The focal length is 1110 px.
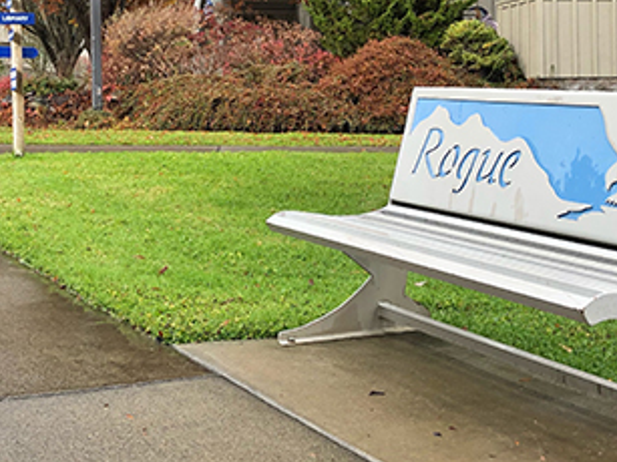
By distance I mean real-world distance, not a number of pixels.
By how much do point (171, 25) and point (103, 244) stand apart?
1447 cm

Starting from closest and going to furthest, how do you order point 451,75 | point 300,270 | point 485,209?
1. point 485,209
2. point 300,270
3. point 451,75

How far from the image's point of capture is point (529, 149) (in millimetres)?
4671

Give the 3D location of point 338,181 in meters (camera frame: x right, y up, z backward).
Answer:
(0.31, 0.51, -11.48)

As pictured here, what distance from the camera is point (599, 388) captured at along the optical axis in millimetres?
4474

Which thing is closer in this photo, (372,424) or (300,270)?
(372,424)

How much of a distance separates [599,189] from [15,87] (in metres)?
10.3

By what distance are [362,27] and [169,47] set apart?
391cm

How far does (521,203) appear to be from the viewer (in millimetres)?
4678

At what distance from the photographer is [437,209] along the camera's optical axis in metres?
5.20

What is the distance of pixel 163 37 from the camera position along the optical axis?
839 inches

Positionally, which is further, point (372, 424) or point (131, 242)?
point (131, 242)

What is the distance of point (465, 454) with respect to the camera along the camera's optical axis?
12.6ft

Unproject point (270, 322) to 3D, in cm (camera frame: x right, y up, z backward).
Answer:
(-19, -45, -549)

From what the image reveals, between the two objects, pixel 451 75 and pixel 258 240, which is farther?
pixel 451 75

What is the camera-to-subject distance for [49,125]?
19.9 m

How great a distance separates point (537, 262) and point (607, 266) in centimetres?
27

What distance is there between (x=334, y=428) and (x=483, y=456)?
560 mm

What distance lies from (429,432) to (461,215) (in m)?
1.29

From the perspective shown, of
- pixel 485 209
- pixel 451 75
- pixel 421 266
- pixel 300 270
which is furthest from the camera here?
pixel 451 75

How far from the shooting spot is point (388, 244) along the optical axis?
4533 millimetres

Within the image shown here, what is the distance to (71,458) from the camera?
146 inches

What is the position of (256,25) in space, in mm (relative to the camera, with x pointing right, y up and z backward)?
(-1112, 4385, -23571)
